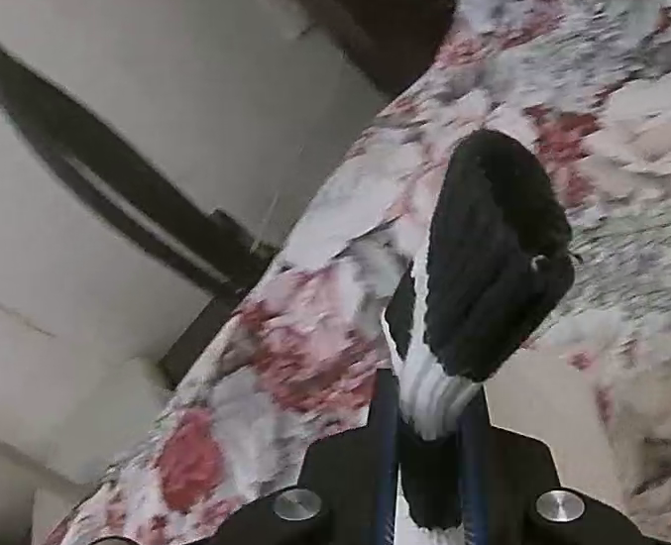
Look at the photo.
**Estimate the distance from the camera to the point at (203, 153). (in millimeters)**
767

**Estimate the distance from the camera to the point at (188, 507). (in millimeters)**
347

**Estimate the distance from the camera to the point at (517, 31). (in millimeters)**
350

**Estimate the distance from the camera to the point at (541, 106). (in millimeters)**
315

